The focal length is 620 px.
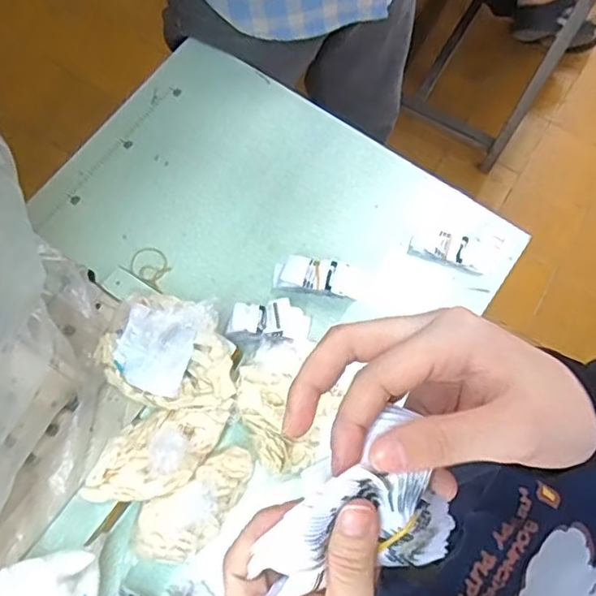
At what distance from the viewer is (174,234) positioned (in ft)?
2.48

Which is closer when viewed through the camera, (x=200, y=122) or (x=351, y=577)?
(x=351, y=577)

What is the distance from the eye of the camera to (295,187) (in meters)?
0.78

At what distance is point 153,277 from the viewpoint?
29.01 inches

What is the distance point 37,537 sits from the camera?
0.60 metres

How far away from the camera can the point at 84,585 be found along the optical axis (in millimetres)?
585

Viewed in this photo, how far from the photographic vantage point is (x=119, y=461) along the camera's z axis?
599 mm

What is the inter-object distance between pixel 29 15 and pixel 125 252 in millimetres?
1328

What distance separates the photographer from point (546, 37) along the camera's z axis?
5.218 ft

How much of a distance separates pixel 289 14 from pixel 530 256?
976mm

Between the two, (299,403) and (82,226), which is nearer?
(299,403)

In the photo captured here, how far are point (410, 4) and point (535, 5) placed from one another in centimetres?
85.6

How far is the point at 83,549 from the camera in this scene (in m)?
0.58

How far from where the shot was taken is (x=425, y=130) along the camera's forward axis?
1.60 m

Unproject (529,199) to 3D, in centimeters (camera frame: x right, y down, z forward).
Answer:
(59.3, -25.3, 159.2)

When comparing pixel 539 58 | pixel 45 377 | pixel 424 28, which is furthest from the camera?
pixel 424 28

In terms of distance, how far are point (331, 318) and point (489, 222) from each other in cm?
23.1

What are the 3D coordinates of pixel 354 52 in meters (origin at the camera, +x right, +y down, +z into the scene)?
(0.091, -0.394, 0.998)

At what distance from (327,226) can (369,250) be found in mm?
61

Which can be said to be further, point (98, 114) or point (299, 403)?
point (98, 114)

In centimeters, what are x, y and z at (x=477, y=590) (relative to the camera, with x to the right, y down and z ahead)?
(9.7, 15.8, 33.5)

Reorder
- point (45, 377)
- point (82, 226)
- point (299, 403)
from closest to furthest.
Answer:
point (299, 403)
point (45, 377)
point (82, 226)

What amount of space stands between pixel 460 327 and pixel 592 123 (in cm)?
167.1
